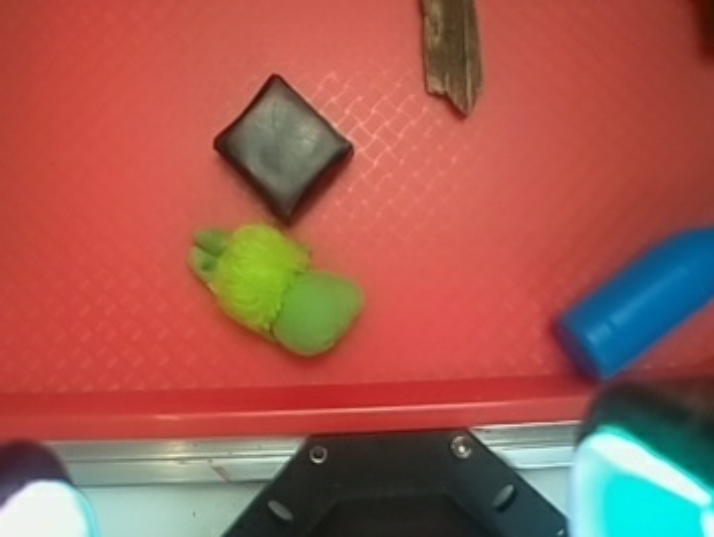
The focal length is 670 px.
Estimate the distance from the camera to the spot at (89, 365). [cm] About 32.0 centimetres
Can you measure the spot at (352, 348) to the spot at (153, 461)? [cm] About 11.3 centimetres
What's the depth of the spot at (373, 31) in this frame? [cm] About 33.5 centimetres
